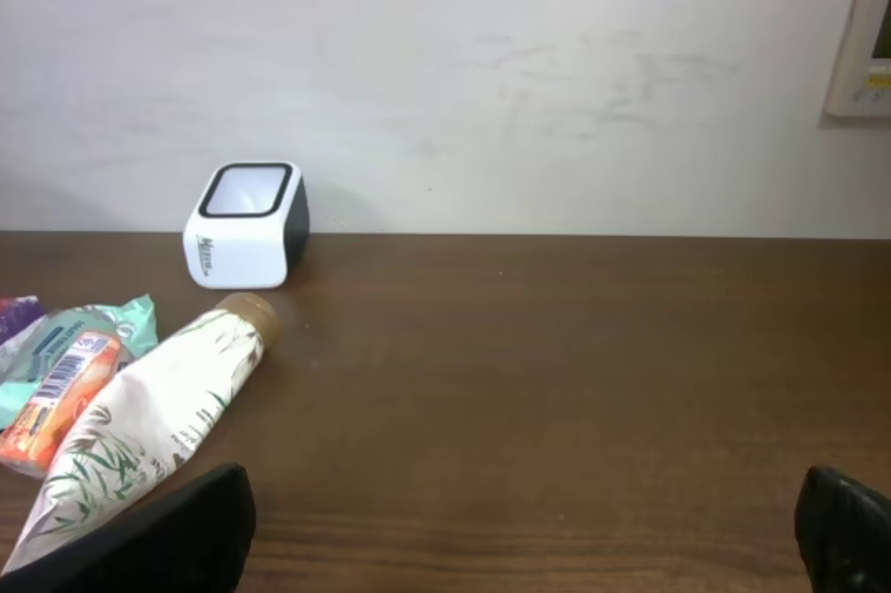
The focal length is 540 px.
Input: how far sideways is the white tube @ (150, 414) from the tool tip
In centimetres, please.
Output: Looks like 20.1 centimetres to the left.
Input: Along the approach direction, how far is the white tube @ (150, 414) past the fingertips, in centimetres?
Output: 16.4 centimetres along the approach axis.
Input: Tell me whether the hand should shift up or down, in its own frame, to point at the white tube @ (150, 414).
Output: Move the gripper down.
